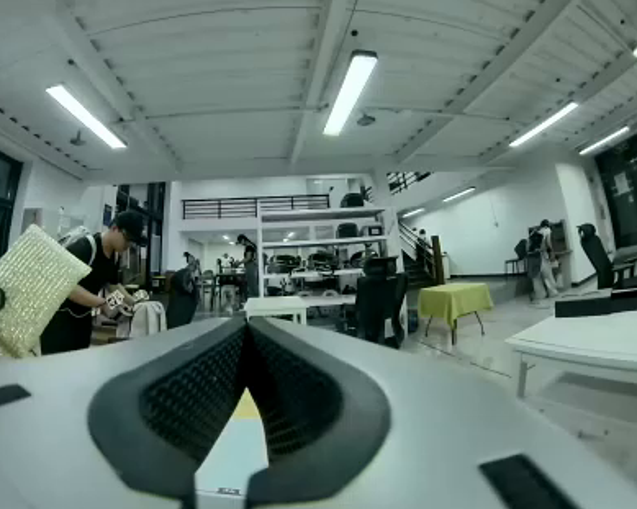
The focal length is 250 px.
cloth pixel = (36, 287)
